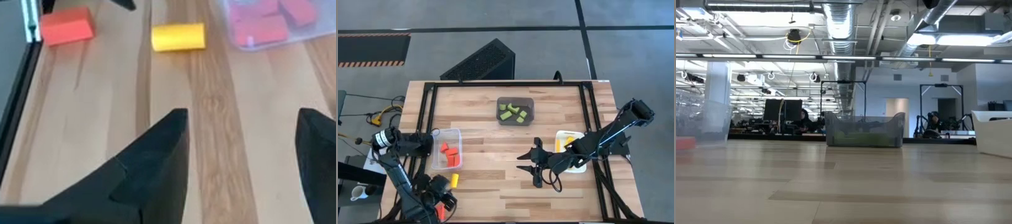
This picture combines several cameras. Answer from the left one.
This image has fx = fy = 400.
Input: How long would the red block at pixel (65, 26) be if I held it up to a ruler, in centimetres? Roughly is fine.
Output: 7
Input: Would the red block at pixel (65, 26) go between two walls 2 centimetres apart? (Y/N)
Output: N
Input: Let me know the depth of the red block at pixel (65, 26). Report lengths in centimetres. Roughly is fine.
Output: 49
